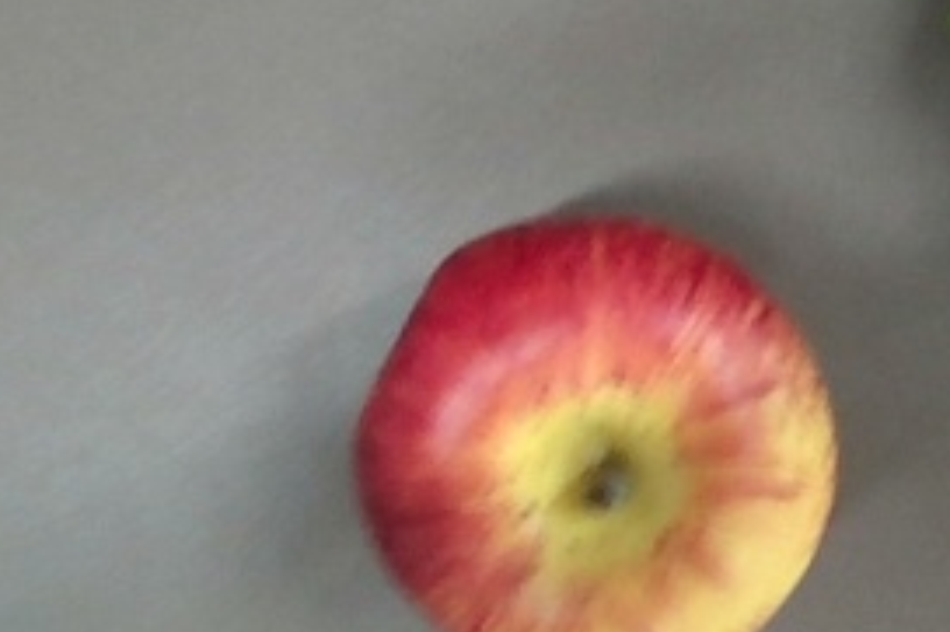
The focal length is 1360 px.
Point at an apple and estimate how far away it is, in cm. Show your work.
Location: (598, 424)
Edges: (393, 353), (809, 561)
Apparent size = √((809 - 393)² + (561 - 353)²) = 465 px
Actual size ≈ 6.7 cm
Distance from the camera = focal length × actual size / apparent size = 1360 × 6.7 / 465 = 19.6 cm
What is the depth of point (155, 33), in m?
0.259
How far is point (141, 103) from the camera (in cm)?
26.0
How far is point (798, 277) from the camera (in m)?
0.249
